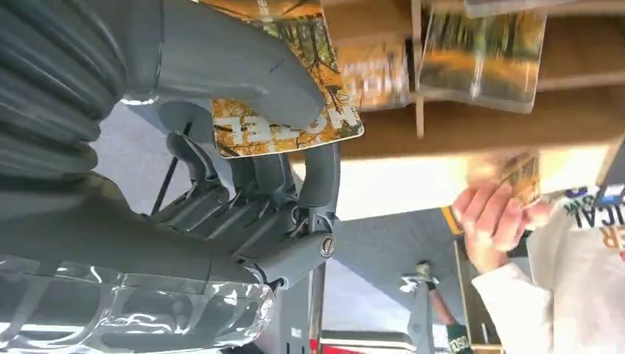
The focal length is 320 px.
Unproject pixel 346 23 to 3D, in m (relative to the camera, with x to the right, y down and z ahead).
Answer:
(0.016, -0.076, 0.155)

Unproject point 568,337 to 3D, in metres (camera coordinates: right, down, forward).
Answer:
(0.478, 0.296, 0.591)

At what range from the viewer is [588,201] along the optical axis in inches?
27.01

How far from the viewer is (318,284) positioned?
1.79 meters

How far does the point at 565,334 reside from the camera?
59.5 centimetres

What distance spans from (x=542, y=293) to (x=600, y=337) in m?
0.10

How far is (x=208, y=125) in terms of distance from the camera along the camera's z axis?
5.002 ft

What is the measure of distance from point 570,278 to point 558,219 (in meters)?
0.15

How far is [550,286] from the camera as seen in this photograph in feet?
2.27

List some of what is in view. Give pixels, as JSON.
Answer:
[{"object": "orange-yellow card", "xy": [284, 140]}]

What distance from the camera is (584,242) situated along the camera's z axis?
658 millimetres

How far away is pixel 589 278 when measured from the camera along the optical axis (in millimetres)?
619

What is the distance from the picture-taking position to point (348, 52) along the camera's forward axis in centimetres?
15.6
